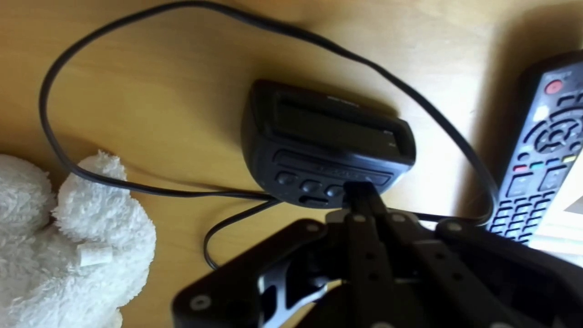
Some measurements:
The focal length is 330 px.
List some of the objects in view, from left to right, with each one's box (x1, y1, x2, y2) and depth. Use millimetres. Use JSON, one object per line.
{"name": "white plush toy", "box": [0, 153, 156, 328], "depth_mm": 175}
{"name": "black digital clock", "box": [241, 80, 416, 208], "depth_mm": 163}
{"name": "black remote control", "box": [487, 51, 583, 244], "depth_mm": 204}

